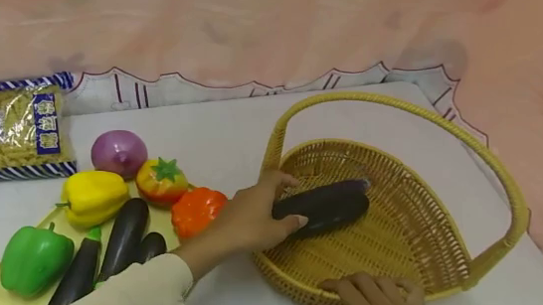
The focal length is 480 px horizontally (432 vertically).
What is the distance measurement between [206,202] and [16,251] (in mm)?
241

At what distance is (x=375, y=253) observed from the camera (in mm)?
675

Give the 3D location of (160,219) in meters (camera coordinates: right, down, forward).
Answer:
(-0.152, 0.104, 0.649)

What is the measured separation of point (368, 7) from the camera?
72.6cm

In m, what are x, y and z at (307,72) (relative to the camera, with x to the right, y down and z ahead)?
(0.057, -0.146, 0.810)

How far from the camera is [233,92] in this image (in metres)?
0.803

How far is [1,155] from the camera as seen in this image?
0.610m

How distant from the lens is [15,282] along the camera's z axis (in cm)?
50.8

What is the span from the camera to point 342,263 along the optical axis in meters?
0.652

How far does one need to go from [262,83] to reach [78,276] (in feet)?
1.462

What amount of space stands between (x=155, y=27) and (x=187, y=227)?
0.307 metres

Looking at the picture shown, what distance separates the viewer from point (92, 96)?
2.352 ft

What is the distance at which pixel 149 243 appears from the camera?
0.598 m

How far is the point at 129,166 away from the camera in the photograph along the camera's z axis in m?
0.643

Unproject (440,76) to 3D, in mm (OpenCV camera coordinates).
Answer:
(266, -139, 850)
